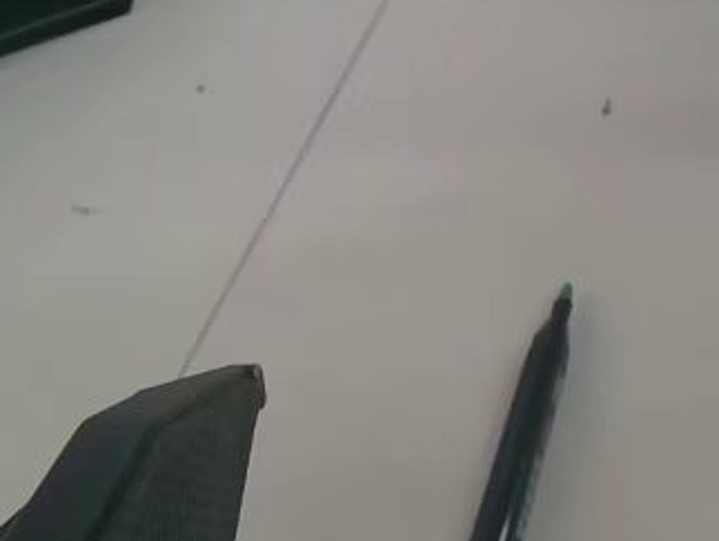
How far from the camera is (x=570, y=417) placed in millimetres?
191

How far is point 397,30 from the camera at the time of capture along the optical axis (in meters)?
0.332

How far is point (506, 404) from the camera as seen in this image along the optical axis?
0.659 feet

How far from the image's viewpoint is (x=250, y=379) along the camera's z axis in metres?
0.103

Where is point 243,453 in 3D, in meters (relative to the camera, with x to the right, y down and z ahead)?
(-0.013, 0.020, 0.099)

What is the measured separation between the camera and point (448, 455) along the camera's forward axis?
0.198 metres

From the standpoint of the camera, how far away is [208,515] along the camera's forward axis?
0.284ft

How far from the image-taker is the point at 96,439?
7.6 centimetres

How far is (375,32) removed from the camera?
0.337 m

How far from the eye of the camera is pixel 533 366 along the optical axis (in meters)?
0.196

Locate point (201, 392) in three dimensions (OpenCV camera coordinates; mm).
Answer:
(-15, 12, 88)
